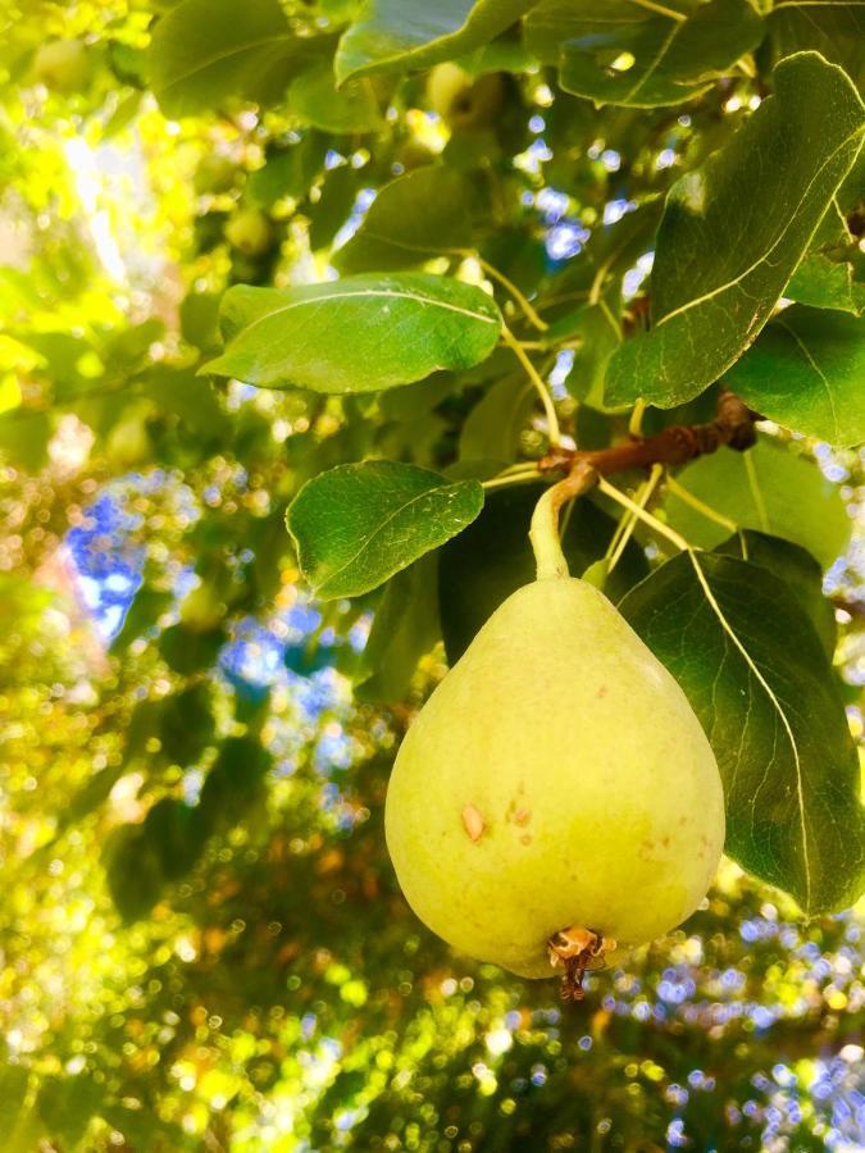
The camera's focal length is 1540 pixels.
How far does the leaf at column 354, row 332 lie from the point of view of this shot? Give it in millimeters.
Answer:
About 326 mm.
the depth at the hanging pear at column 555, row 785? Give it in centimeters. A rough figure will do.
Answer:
Close to 27 cm.
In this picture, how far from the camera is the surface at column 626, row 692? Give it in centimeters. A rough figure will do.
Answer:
Around 28 cm.
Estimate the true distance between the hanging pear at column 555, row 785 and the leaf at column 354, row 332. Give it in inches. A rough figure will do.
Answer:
It's about 4 in.
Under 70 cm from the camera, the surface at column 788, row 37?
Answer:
yes
